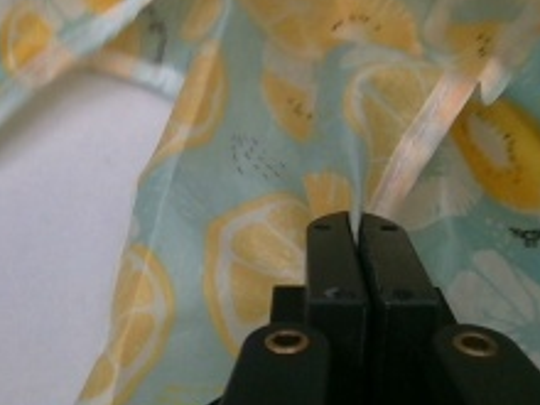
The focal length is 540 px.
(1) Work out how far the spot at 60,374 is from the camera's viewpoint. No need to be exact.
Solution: ~134 millimeters
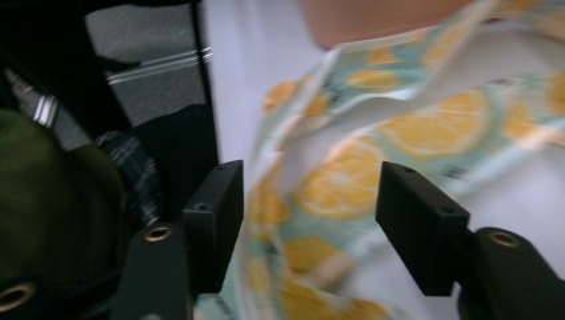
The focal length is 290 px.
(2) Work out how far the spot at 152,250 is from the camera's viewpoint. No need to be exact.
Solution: ~61 millimeters
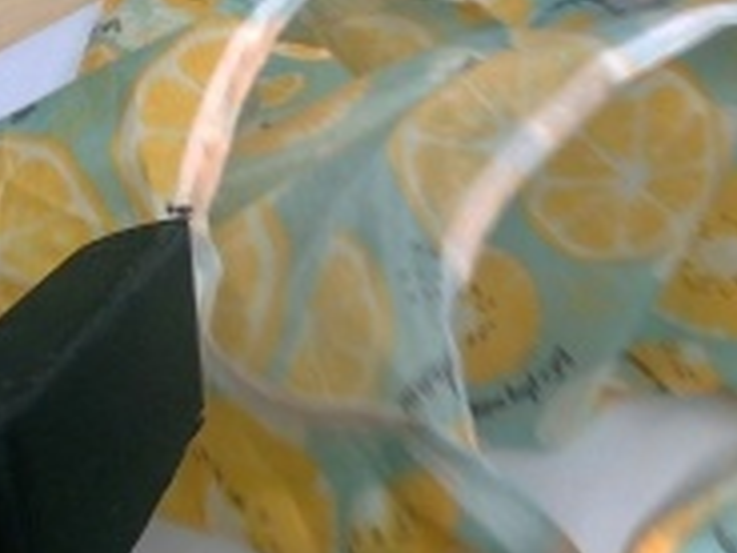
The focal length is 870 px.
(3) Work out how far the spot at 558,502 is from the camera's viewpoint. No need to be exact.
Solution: ~239 millimeters
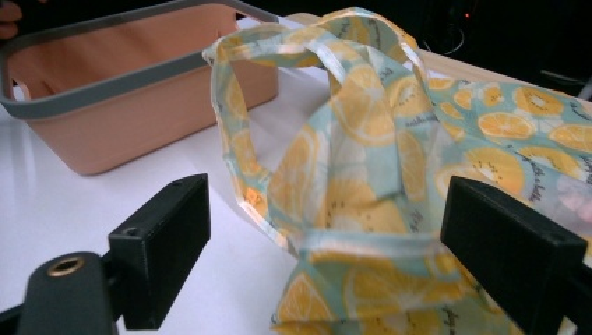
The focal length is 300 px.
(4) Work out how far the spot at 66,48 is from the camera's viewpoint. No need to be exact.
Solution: ~373 millimeters
